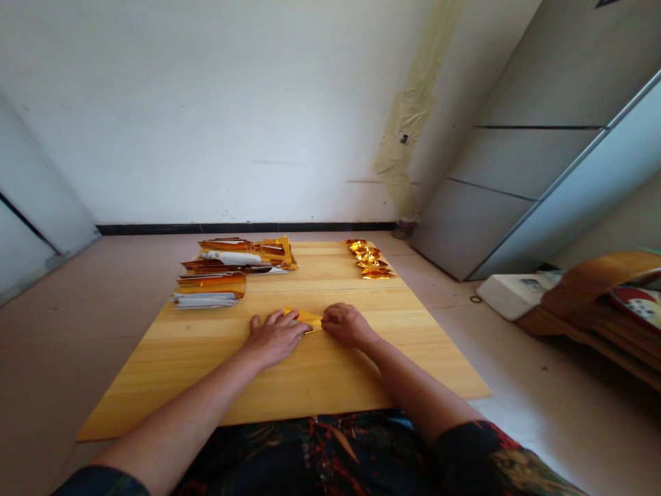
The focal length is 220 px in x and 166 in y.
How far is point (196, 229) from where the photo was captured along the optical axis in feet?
5.61

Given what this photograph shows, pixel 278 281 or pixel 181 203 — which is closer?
pixel 278 281

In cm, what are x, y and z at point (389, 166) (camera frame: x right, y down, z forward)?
(42.9, -79.6, 162.7)

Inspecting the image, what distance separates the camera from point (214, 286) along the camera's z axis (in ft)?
1.65

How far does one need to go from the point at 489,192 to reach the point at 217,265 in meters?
1.45

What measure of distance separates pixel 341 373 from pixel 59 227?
6.334 feet

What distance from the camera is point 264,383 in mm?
340

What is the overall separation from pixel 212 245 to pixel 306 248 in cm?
30.2

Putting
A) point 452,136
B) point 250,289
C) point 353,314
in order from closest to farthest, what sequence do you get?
point 353,314, point 250,289, point 452,136

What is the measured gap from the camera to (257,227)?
1.87m

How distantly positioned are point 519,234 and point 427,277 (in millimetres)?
601

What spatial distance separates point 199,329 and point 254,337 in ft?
0.41

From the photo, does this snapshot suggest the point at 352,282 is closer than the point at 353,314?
No

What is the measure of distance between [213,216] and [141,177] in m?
0.53

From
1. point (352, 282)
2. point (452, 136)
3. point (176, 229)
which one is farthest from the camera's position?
point (176, 229)

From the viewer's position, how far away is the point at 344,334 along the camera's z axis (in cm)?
39.8

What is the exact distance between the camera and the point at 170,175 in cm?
132.4

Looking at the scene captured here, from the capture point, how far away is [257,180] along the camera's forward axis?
1.50 m

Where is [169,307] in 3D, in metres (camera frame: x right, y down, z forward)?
(-0.344, 0.170, 0.439)

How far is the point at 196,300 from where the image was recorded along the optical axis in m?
0.42

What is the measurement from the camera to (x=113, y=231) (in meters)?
1.57

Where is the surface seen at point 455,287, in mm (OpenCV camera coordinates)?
(810, 338, 1497)

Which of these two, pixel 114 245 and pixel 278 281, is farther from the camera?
pixel 114 245
